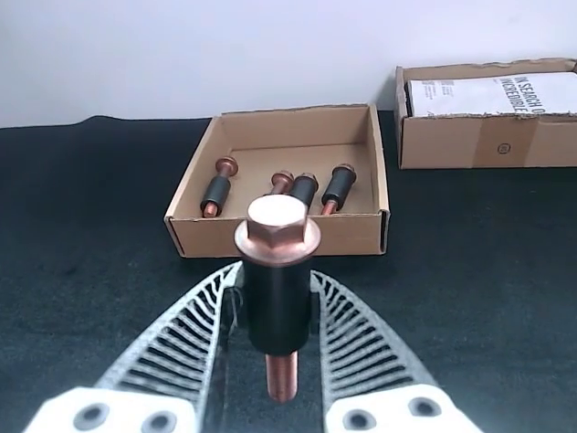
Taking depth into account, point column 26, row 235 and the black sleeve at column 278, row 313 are 332 mm apart.
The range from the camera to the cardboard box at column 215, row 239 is 290 mm.
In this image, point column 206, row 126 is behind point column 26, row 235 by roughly 112 mm.
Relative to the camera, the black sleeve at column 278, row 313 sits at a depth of 119 mm.
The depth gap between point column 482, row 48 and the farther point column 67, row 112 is 103 mm.
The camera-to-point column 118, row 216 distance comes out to 368 mm.
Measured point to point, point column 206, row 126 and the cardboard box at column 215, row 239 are 224 mm apart.
